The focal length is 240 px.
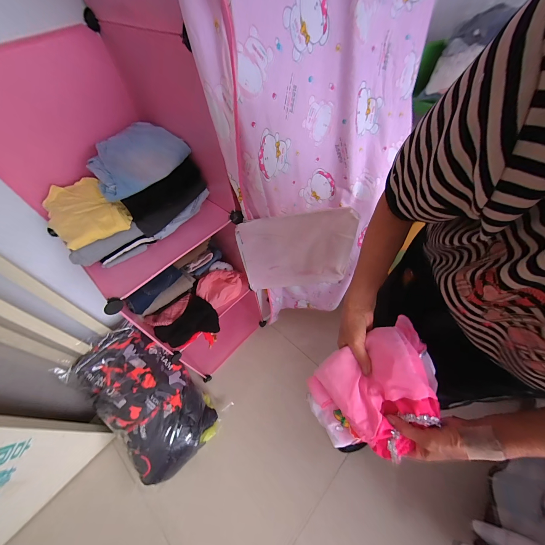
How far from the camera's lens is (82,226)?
0.531 meters

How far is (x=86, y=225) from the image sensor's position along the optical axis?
535 millimetres

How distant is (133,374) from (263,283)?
55.5 centimetres

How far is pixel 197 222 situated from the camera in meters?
0.677

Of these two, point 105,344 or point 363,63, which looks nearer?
point 363,63

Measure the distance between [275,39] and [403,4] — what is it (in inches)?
12.74

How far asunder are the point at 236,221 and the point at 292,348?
865 millimetres

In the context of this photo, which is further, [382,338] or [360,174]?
[360,174]

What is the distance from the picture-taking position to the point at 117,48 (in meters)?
0.527

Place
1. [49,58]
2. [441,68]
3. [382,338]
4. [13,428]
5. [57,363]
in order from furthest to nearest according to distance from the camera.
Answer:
[441,68] > [57,363] > [13,428] > [49,58] > [382,338]

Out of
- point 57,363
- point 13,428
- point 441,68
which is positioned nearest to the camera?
point 13,428

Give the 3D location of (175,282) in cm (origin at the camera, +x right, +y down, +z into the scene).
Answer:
(-32.8, 3.4, 83.1)

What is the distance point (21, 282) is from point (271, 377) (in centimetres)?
101.7

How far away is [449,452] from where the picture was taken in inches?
13.37

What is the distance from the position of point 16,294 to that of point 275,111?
0.805 meters

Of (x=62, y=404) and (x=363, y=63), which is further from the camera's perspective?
(x=62, y=404)

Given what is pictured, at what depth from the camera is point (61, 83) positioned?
0.584 meters

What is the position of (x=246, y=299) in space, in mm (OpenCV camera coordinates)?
(-125, 131, 1172)

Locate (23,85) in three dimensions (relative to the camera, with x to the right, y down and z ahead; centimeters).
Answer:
(-57.1, -43.0, 56.2)

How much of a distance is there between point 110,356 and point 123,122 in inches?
29.63

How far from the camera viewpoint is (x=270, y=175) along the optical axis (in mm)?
629

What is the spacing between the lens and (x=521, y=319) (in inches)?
9.08

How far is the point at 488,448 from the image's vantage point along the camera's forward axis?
1.049 feet
